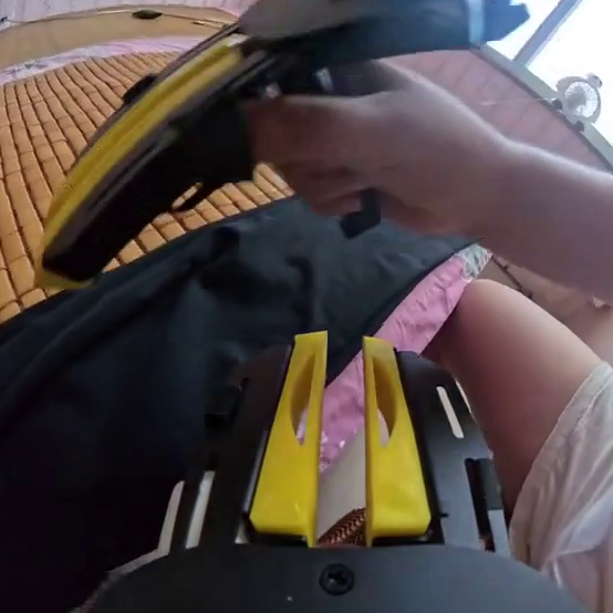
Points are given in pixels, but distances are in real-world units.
Prompt: How far is the spot at pixel column 152, row 406 located from the spot at pixel column 519, row 304? Roughly is fine. Answer in a sentence.
Response: The direct distance between the spot at pixel column 152, row 406 and the spot at pixel column 519, row 304 works out to 461 mm.

Prompt: Can you tell how far the spot at pixel column 168, row 308 is from the camera? Roughly is fine. Answer in a sentence.
Response: Seen from the camera, the spot at pixel column 168, row 308 lies at a depth of 242 mm.

Prompt: Okay, the spot at pixel column 152, row 406 versus the spot at pixel column 229, row 312: which one's closer to the camera? Answer in a sentence.
Response: The spot at pixel column 152, row 406 and the spot at pixel column 229, row 312 differ in depth, and the closer of them is the spot at pixel column 152, row 406.

Prompt: Compare the spot at pixel column 257, row 324 with the spot at pixel column 490, row 382: which one is closer to the camera? Answer in a sentence.
Response: The spot at pixel column 257, row 324 and the spot at pixel column 490, row 382 differ in depth, and the closer of them is the spot at pixel column 257, row 324.

Prompt: Work out how far the spot at pixel column 229, row 312 is from the spot at pixel column 490, row 382. Roughly is fine. Answer in a sentence.
Response: Measured in 3D, the distance from the spot at pixel column 229, row 312 to the spot at pixel column 490, row 382 is 326 mm.

Prompt: Camera-to-spot at pixel column 573, row 479 range? Roughly is fine. Answer in a sentence.
Response: Seen from the camera, the spot at pixel column 573, row 479 lies at a depth of 199 mm.

Prompt: For this image, determine the depth of the spot at pixel column 519, row 304. Roughly is fine. Answer in a sentence.
Response: The camera sees the spot at pixel column 519, row 304 at a depth of 383 mm.

